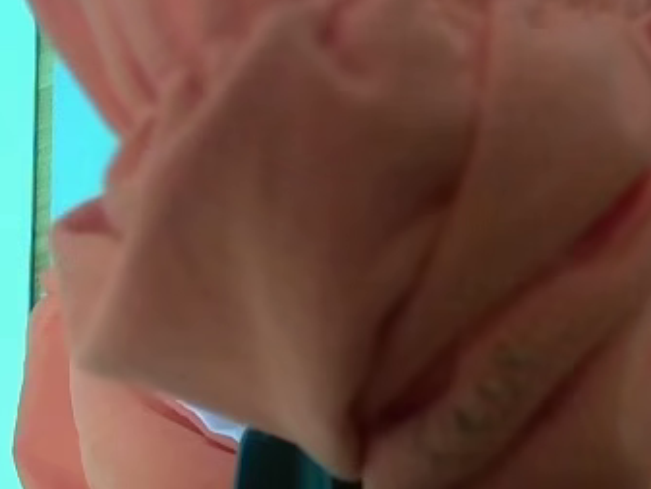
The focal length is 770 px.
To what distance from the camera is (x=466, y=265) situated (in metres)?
0.07

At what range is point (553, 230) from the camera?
6.6 centimetres

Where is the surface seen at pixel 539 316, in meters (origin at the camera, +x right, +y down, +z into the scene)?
(0.019, 0.006, 0.066)

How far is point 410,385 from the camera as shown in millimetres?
69

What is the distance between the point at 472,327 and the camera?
0.220 feet

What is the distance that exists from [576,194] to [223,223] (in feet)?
0.10

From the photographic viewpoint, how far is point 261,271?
6.8 centimetres

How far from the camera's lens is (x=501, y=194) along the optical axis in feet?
0.21

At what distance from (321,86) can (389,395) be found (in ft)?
0.09

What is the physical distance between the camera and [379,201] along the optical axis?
0.06 metres

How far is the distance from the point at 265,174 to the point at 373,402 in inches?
0.90

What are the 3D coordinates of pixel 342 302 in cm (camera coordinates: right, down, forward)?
(0.1, 0.5, 6.6)

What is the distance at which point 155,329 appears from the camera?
0.07 m

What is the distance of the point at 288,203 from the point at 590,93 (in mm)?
27

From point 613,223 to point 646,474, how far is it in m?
0.02

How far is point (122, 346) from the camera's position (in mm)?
74

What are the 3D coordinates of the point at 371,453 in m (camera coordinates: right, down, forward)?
(0.004, 0.019, 0.069)
